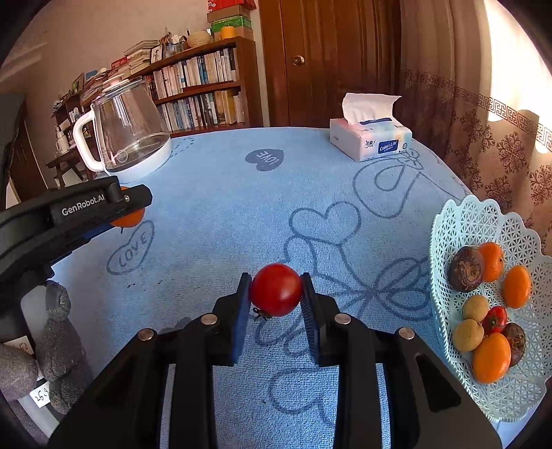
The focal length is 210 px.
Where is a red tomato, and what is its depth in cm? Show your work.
Pixel: (276, 289)
Opposite edges: (258, 308), (294, 271)
Size in the image = √((294 − 258)² + (308 − 271)²) = 52 px
Real size ≈ 2.8 cm
Depth = focal length × real size ÷ size in the image = 210 × 2.8 ÷ 52 = 11.3 cm
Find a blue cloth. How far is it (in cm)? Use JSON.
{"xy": [244, 200], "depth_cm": 24.9}
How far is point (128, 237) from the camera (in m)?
0.219
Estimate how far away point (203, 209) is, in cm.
24.3
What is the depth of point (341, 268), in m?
0.172
